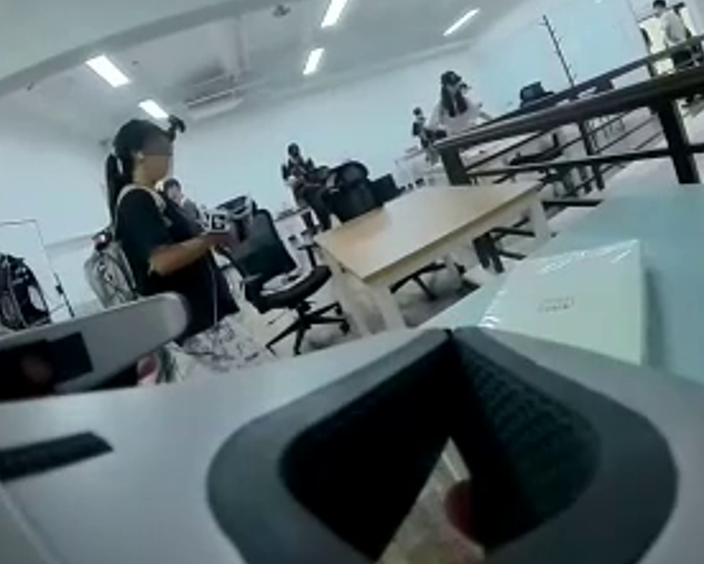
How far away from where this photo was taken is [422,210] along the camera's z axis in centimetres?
186.0

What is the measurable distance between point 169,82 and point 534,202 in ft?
18.39

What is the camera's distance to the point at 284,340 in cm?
321.7

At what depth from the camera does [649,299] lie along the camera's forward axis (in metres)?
0.49

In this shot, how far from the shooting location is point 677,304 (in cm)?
44.4

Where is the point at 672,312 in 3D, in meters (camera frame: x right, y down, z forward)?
(0.432, 0.077, 0.439)

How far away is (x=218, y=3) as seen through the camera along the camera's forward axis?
1.71 meters

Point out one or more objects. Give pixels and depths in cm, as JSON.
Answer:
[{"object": "box", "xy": [570, 297], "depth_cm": 51.8}]

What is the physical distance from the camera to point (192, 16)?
5.741ft

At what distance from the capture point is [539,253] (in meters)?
0.81

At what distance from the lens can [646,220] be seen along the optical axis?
2.223ft

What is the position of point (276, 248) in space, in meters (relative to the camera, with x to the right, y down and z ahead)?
(-0.585, -0.241, 3.093)
